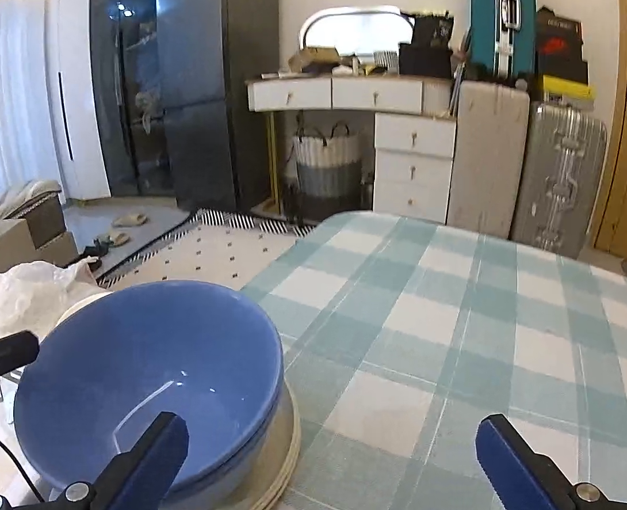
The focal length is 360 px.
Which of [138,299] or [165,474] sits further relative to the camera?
[138,299]

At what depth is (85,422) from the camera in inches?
8.33

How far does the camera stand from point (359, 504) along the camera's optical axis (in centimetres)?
21.9

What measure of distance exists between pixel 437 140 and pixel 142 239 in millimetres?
1728

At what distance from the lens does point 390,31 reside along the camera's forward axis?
5.698 ft

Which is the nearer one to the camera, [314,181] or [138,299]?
[138,299]

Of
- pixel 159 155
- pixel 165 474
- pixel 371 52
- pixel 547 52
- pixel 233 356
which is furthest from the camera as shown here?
pixel 159 155

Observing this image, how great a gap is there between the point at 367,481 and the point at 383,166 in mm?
1662

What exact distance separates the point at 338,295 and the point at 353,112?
1.77 meters

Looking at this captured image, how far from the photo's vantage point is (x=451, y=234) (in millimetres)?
630

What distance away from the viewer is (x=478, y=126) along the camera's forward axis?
1.41 metres

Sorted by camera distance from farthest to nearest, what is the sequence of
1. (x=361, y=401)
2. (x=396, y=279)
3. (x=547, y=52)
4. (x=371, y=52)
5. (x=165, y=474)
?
(x=371, y=52) → (x=547, y=52) → (x=396, y=279) → (x=361, y=401) → (x=165, y=474)

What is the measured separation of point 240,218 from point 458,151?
1.32m

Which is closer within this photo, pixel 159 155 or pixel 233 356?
pixel 233 356

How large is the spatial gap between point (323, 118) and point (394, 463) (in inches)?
81.12

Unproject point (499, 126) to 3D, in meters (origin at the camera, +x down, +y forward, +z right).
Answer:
(-0.611, 1.359, 0.806)

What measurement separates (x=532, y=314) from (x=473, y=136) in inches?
50.60

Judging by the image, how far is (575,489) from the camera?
5.1 cm

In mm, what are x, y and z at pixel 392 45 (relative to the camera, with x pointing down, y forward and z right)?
(-1252, 1778, 427)

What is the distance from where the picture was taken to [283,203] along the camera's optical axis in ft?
7.41

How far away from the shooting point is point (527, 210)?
4.781 feet

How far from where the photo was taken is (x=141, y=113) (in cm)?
232.1

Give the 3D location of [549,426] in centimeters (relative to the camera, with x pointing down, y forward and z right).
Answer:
(16.1, 26.3, 23.6)
